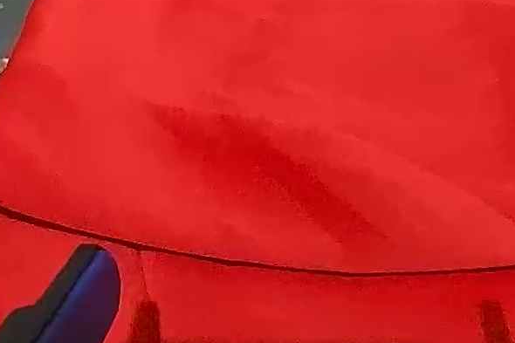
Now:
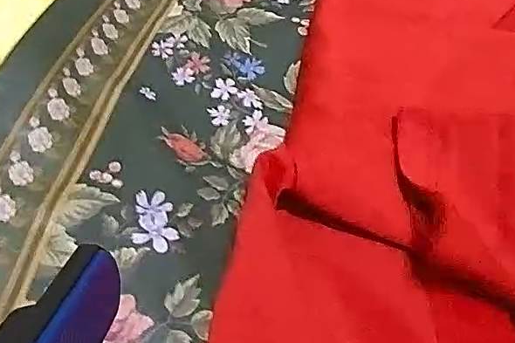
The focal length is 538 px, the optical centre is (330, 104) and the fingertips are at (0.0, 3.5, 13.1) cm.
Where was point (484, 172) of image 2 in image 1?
[217, 104]
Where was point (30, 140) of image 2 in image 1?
out of view
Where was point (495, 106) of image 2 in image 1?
[257, 5]
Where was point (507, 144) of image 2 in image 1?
[260, 57]
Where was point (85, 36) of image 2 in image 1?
out of view
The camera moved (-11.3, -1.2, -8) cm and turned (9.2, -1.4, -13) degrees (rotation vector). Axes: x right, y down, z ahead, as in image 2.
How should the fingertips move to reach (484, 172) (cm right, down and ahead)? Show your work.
Same point in image 1: (217, 104)
Lens distortion: small
Without the rotation = (217, 104) rotated by (-9.2, 1.4, 13) degrees = (223, 166)
Parallax in x = 223 - 484 = -261 px
Pixels from centre = 223 - 330 = -107 px
Depth = (focal length * move right - pixels from centre * move ahead) / parallax = (538 * (-11.3) - (-107) * (-8)) / (-261) = (-6079.4 - 856) / (-261) = -6935.4 / (-261) = 26.6 cm
Right of the camera ≈ 7.9 cm
Down from the camera ≈ 3.5 cm
From the fingertips = (right, down, depth) - fingertips = (7.9, 3.5, 26.6) - (0.0, 3.5, 13.1) = (7.9, 0.0, 13.5) cm
Between the fingers? no
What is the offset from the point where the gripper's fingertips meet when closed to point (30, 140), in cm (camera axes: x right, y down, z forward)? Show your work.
Same point in image 1: out of view, so can't triangulate
Depth by eye ≈ 20.7 cm
Right of the camera ≈ -13.0 cm
Down from the camera ≈ 1.6 cm
From the fingertips = (right, down, depth) - fingertips = (-13.0, 1.6, 20.7) - (0.0, 3.5, 13.1) = (-13.0, -1.9, 7.6) cm
Between the fingers? no
